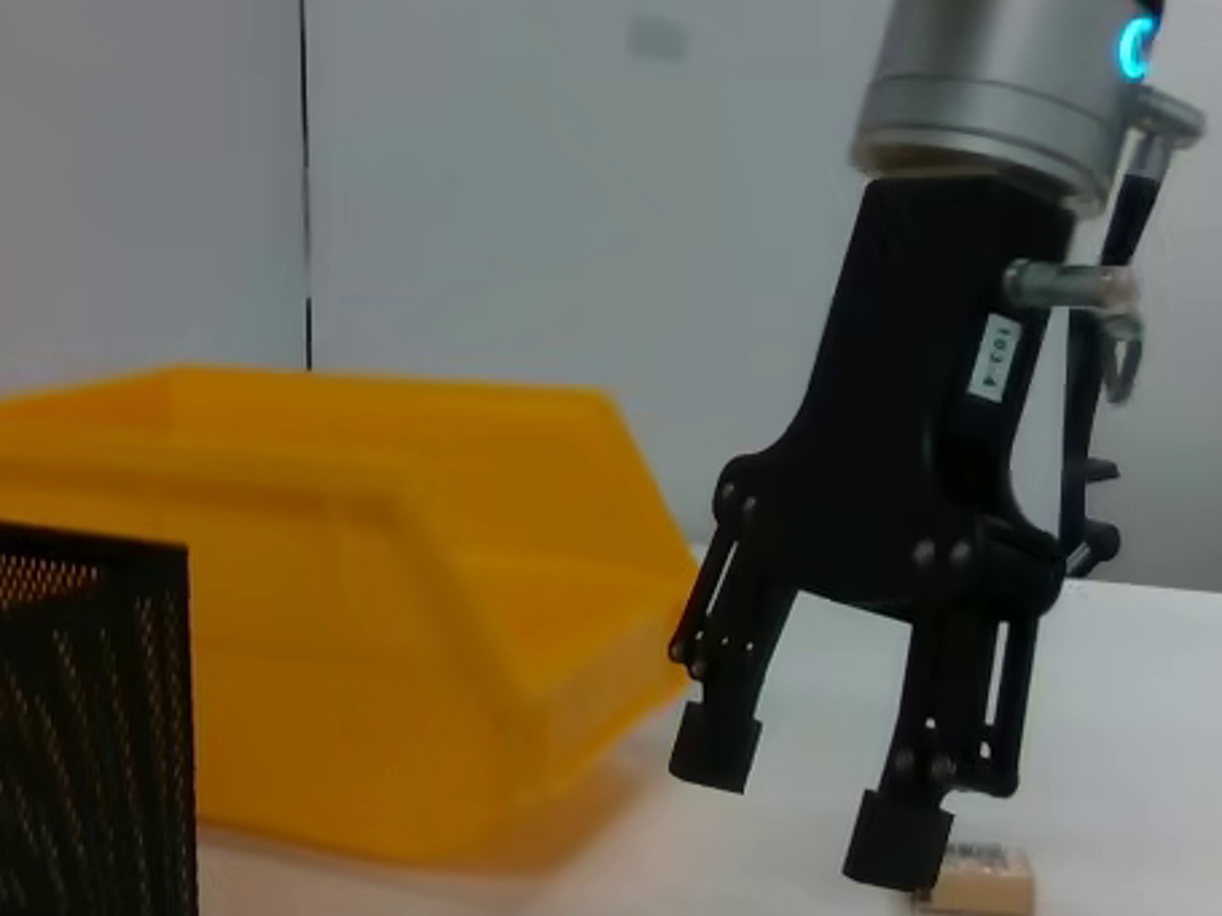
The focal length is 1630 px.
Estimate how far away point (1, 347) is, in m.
0.691
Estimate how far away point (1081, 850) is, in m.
0.477
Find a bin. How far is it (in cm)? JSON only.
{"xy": [441, 570], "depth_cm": 42.5}
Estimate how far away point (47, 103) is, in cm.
71.1
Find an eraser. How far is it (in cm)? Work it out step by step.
Position in the image: (984, 879)
Edge pixels: (973, 914), (980, 844)
Apparent size = √((980 - 973)² + (914 - 844)²) = 70 px
Physical size ≈ 1.8 cm
Distance = focal length · physical size / apparent size = 1630 · 1.8 / 70 = 41.9 cm
